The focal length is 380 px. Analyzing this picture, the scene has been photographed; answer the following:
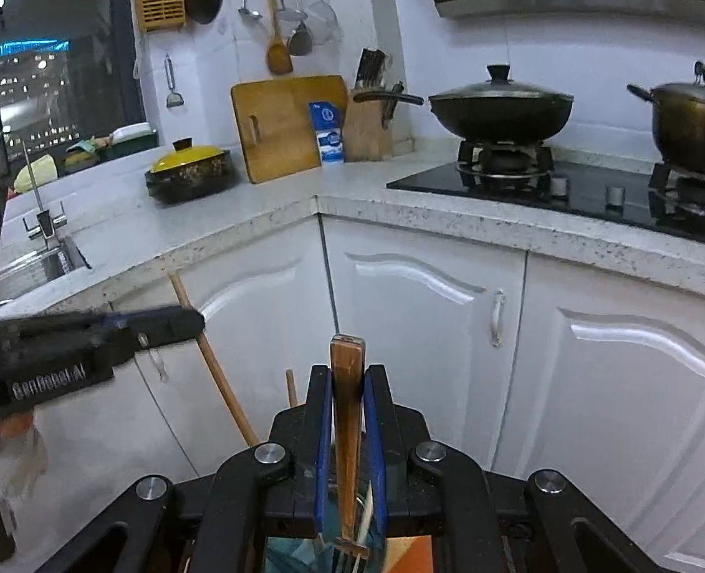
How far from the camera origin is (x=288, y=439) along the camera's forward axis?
0.288 feet

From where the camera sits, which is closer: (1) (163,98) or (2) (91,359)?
(2) (91,359)

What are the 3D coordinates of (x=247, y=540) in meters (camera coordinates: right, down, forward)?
(-0.018, 0.046, 0.056)

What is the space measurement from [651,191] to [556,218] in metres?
0.309

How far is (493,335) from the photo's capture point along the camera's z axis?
2.007 feet

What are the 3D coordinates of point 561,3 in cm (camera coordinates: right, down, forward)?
(52.2, -69.0, 64.8)

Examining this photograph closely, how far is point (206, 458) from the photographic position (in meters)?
0.741

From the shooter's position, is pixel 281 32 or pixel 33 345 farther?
pixel 281 32

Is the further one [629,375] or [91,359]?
[629,375]

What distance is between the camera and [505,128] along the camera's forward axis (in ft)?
2.191

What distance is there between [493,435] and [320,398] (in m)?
0.746

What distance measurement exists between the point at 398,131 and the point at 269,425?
3.026 ft

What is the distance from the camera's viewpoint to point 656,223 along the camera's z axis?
42.3 cm

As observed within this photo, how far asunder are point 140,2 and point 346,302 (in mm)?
1039

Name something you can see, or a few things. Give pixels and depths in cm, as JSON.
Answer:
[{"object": "sink", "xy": [37, 261], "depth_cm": 70.3}, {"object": "wooden-handled fork", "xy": [347, 417], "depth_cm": 12.0}]

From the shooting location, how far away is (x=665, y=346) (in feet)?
1.346

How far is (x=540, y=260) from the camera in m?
0.518

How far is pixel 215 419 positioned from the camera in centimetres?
74.2
